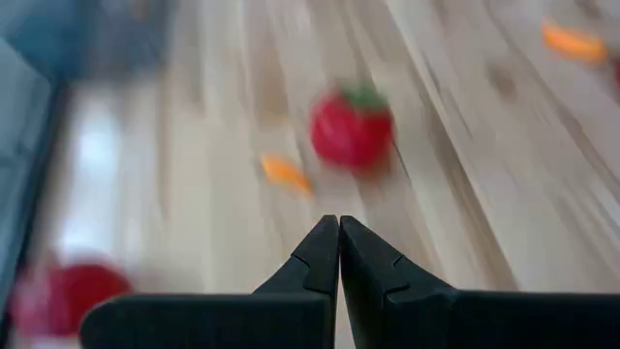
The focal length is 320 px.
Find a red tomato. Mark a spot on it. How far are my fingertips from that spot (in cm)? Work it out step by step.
Where the fingertips would meet: at (341, 232), depth ≈ 11.0 cm
Red tomato: at (354, 125), depth ≈ 22.2 cm
Ahead = object depth − fingertip depth = 22.2 − 11.0 = 11.2 cm
Right of the fingertips ≈ 2.0 cm
Down from the fingertips ≈ -5.5 cm
Straight-line distance = √(ahead² + right² + down²) = √(11.2² + 2.0² + (-5.5)²) = 12.6 cm
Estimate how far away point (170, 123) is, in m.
0.346
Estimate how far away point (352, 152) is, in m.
0.229
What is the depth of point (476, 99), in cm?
28.0
